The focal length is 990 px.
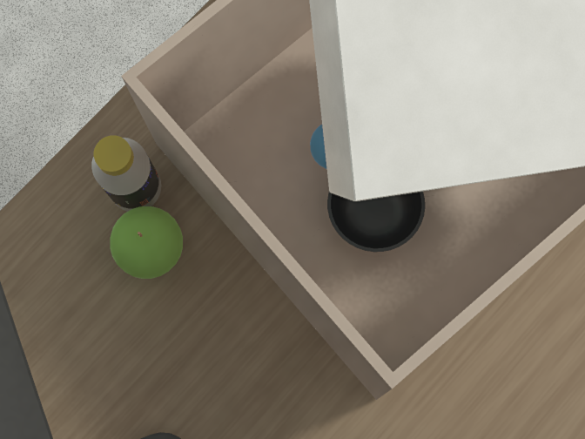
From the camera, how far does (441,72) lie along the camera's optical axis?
2.247 ft

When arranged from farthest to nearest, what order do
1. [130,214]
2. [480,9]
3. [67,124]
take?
[67,124]
[130,214]
[480,9]

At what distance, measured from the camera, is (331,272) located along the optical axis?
2.830 feet

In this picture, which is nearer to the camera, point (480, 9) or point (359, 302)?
point (480, 9)

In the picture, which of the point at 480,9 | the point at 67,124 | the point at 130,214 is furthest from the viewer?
the point at 67,124

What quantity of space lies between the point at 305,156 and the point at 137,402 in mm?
261

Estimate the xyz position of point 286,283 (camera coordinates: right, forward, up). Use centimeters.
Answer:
(-0.4, 78.0, -5.1)

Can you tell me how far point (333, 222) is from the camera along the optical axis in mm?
843

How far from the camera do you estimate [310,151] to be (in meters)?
0.887

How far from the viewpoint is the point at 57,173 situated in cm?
89.1

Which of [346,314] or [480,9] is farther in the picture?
[346,314]

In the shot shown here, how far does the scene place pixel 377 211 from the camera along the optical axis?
2.854 feet

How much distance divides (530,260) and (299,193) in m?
0.251

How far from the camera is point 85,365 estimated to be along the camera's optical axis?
85.2 cm

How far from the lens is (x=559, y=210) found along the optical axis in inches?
34.29

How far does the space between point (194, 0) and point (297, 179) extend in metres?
0.916

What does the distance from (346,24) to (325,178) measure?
238 millimetres

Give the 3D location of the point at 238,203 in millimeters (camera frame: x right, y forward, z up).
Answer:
(-38, 706, 12)

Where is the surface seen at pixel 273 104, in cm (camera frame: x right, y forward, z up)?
(-1.7, 89.8, 10.4)

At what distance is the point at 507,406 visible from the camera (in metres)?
0.837

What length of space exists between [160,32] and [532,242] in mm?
1003

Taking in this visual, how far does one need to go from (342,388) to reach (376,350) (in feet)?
0.141
